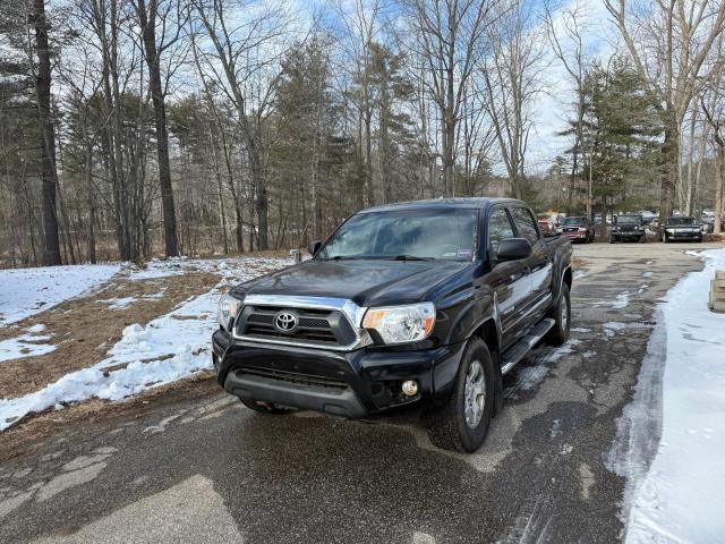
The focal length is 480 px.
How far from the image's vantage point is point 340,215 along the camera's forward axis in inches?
1323

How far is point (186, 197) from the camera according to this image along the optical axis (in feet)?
114

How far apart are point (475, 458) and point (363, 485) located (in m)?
0.79

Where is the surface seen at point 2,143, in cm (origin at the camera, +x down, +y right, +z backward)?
(-490, -1371, -1817)

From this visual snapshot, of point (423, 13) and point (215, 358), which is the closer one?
point (215, 358)

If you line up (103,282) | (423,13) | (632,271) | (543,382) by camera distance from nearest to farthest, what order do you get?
(543,382), (103,282), (632,271), (423,13)

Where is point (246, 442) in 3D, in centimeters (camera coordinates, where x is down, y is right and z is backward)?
(125, -85, -350)

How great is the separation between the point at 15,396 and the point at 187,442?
2.23 meters

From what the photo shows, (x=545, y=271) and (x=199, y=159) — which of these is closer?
(x=545, y=271)

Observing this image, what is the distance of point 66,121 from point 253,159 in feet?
24.0

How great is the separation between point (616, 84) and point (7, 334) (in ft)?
125

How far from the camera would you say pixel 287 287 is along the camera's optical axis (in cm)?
317

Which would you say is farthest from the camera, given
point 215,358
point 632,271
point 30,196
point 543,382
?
point 30,196

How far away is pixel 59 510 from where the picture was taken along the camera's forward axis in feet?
9.07

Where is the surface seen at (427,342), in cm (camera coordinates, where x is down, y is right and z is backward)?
(42, 39, -283)

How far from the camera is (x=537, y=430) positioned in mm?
3531

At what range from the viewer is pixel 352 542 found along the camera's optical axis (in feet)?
7.92

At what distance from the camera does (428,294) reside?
9.58 ft

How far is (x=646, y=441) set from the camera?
327cm

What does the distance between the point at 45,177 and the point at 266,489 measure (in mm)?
17505

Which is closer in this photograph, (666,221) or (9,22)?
(9,22)

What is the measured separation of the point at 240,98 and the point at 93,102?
542 cm

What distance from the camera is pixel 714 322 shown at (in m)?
6.49
